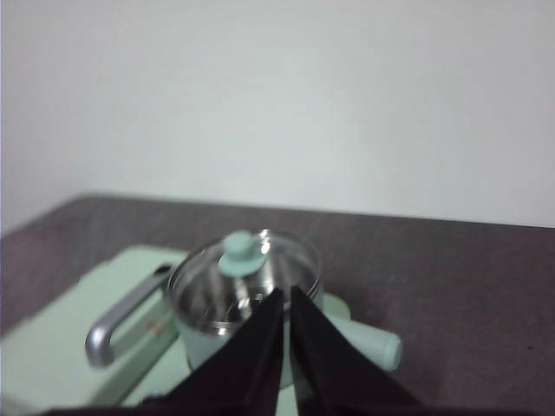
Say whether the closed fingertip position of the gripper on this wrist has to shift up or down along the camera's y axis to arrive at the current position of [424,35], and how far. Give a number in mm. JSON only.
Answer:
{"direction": "up", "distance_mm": 297}

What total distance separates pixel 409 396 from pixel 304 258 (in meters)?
0.358

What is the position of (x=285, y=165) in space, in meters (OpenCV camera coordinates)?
(0.003, -0.087, 0.814)

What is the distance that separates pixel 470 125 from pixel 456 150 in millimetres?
47

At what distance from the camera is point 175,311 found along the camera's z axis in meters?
0.374

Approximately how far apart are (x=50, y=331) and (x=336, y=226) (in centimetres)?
49.2

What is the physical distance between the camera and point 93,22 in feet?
2.701

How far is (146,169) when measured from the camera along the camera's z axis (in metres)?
0.960

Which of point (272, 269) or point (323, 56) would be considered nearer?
point (272, 269)

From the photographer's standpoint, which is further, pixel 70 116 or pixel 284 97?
pixel 70 116

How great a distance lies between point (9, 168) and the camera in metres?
1.168

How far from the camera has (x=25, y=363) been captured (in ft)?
1.319

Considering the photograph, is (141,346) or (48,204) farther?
(48,204)

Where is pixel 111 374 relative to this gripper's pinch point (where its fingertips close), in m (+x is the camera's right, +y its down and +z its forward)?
(-0.167, 0.132, 0.255)

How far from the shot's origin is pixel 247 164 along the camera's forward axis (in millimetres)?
848

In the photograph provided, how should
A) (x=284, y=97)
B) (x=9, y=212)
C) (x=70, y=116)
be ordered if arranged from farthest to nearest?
1. (x=9, y=212)
2. (x=70, y=116)
3. (x=284, y=97)

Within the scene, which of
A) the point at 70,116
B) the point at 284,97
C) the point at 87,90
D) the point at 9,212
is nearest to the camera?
the point at 284,97

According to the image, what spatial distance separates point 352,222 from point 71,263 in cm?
54.2

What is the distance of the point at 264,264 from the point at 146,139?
630mm

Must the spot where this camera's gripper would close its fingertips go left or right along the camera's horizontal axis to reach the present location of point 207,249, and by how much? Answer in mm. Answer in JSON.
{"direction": "left", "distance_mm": 87}

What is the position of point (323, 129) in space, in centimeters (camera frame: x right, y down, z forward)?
(7.4, -14.8, 74.9)

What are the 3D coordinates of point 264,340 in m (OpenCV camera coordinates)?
(-0.004, 0.030, 0.088)

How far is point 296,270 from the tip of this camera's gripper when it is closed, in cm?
31.7

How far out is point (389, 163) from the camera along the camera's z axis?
729mm

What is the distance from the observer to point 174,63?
797mm

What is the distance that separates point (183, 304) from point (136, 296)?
0.057 metres

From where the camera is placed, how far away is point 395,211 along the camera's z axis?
30.04 inches
